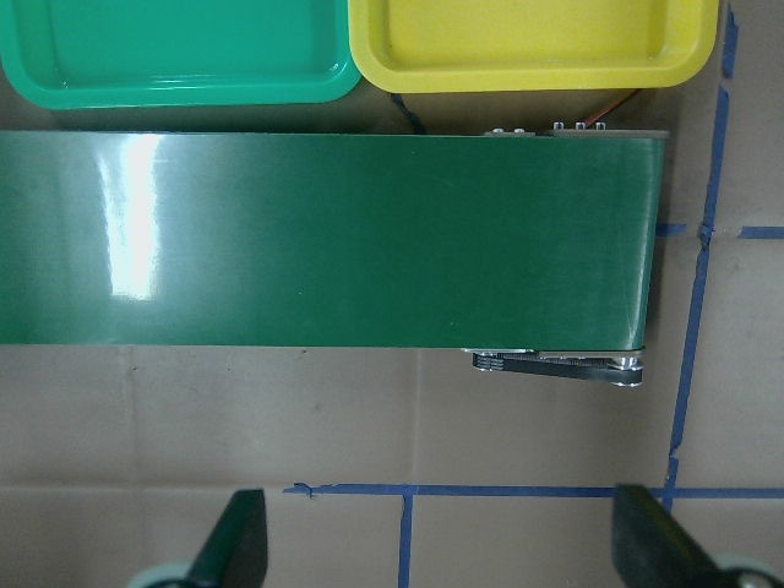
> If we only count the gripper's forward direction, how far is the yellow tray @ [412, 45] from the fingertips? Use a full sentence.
The gripper's remaining advance to be level with the yellow tray @ [412, 45] is 0.288 metres.
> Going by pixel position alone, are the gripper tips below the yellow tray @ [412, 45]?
Yes.
